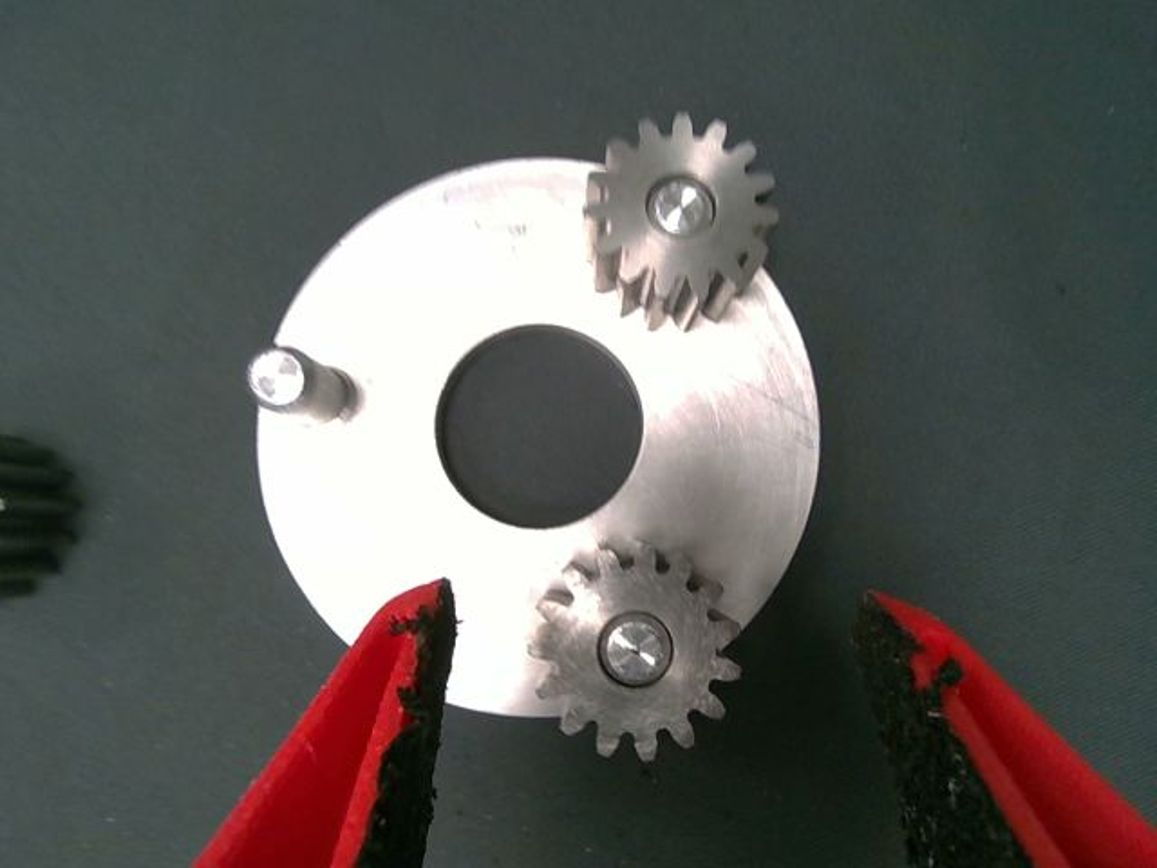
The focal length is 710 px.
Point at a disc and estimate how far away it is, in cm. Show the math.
Pixel: (472, 257)
Endpoints: (298, 296), (770, 592)
Size in pixels = √((770 - 298)² + (592 - 296)²) = 557 px
Actual size ≈ 13.2 cm
Distance from the camera = focal length × actual size / size in pixels = 710 × 13.2 / 557 = 16.8 cm
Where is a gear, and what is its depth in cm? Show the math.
Pixel: (677, 212)
Endpoints: (669, 136), (697, 315)
Size in pixels = √((697 - 669)² + (315 - 136)²) = 181 px
Actual size ≈ 3.8 cm
Distance from the camera = focal length × actual size / size in pixels = 710 × 3.8 / 181 = 14.9 cm
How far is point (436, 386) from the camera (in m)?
0.167
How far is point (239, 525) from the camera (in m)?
0.169
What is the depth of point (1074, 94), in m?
0.188
